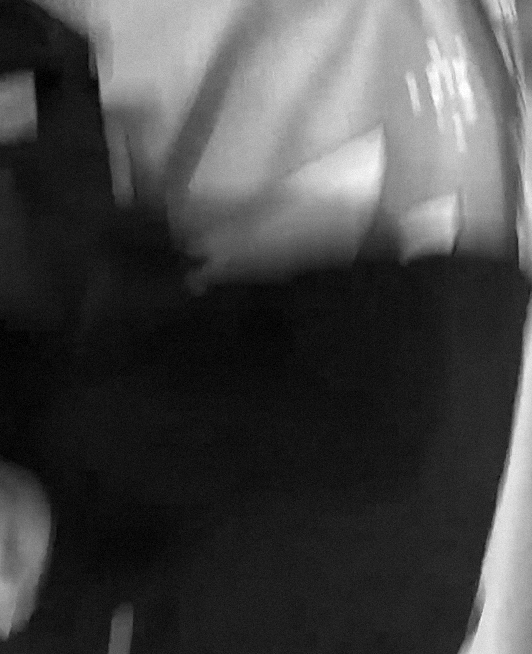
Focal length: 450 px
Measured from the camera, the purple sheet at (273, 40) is 107 mm away.
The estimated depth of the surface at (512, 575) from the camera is 158 mm.
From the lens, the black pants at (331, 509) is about 114 mm away.
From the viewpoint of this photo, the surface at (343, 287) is 112 mm away.
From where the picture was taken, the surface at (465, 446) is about 128 mm away.
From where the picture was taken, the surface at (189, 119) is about 101 mm away.
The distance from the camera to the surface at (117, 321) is 91 mm.
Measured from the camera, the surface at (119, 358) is 91 mm away.
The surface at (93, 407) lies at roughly 89 mm from the camera.
